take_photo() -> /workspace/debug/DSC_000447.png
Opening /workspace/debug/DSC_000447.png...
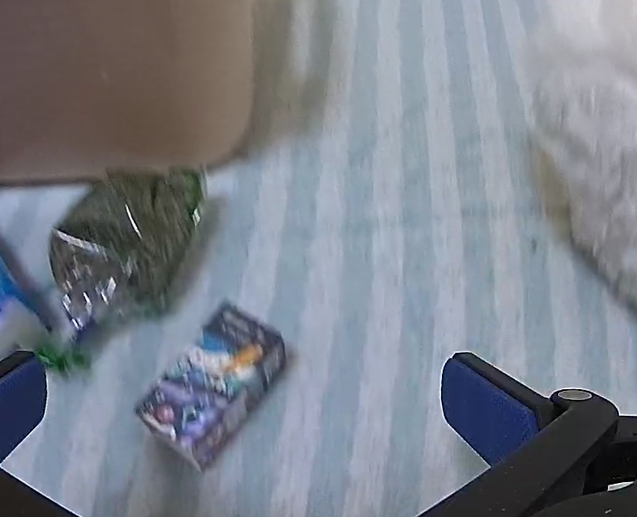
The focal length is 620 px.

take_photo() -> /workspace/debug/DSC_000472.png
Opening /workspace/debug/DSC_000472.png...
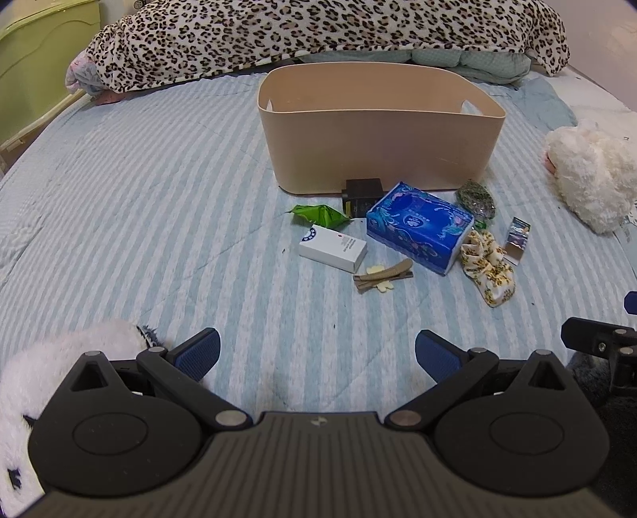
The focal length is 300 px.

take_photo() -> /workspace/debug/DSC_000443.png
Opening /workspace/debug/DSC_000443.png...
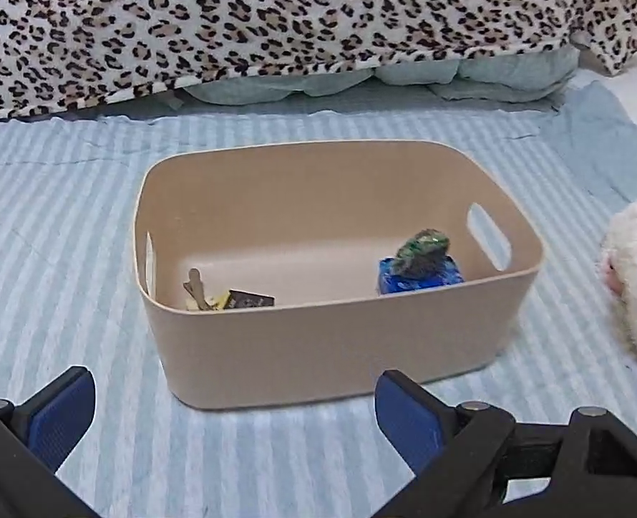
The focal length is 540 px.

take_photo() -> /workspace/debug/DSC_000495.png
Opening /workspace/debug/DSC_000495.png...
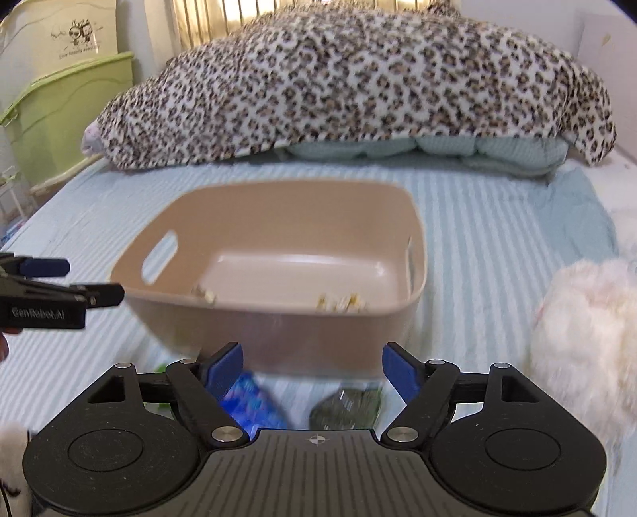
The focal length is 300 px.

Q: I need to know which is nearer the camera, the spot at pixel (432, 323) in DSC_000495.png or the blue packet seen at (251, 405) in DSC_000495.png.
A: The blue packet seen at (251, 405) in DSC_000495.png is the nearer one.
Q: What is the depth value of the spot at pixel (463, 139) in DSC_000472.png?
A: Roughly 28.1 cm.
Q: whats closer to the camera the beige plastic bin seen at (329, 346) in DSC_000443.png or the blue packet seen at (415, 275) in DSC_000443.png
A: It looks like the beige plastic bin is nearer.
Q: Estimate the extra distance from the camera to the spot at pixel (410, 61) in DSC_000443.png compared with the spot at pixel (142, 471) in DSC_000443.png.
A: 41.4 cm more distance.
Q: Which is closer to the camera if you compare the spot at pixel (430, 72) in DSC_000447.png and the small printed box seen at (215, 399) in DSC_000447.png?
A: The small printed box seen at (215, 399) in DSC_000447.png is the nearer one.
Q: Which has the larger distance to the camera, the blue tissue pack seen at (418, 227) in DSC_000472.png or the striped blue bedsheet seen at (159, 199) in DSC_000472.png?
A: That's the striped blue bedsheet.
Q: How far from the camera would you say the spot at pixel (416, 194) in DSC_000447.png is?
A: Looks like 25.9 cm.
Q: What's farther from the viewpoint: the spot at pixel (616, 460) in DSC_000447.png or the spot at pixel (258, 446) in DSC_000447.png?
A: The more distant is the spot at pixel (258, 446) in DSC_000447.png.
